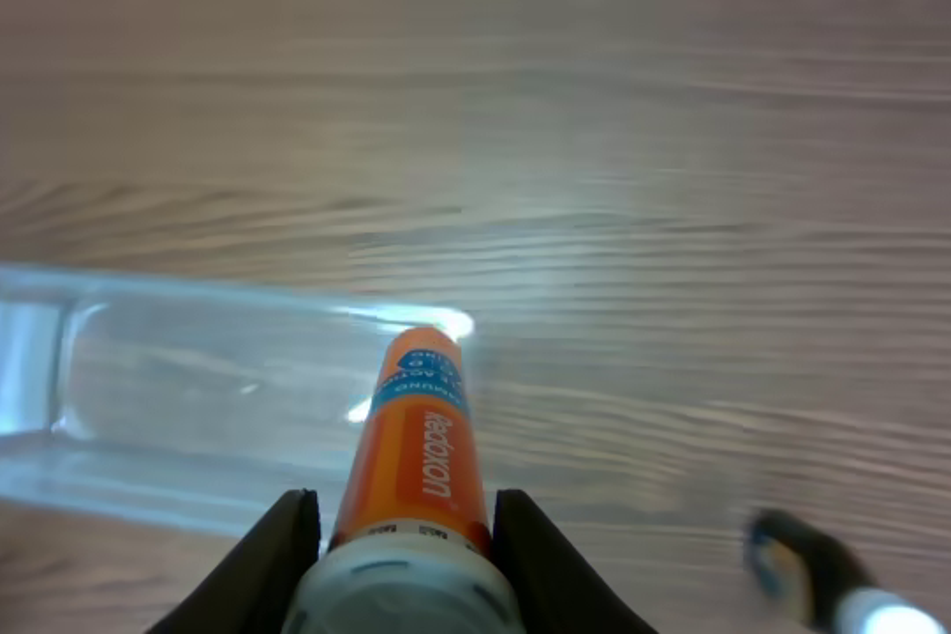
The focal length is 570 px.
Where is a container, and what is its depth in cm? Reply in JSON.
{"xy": [148, 398], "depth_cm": 42.2}
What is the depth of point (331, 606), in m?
0.07
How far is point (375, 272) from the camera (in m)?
0.40
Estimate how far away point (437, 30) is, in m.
0.41
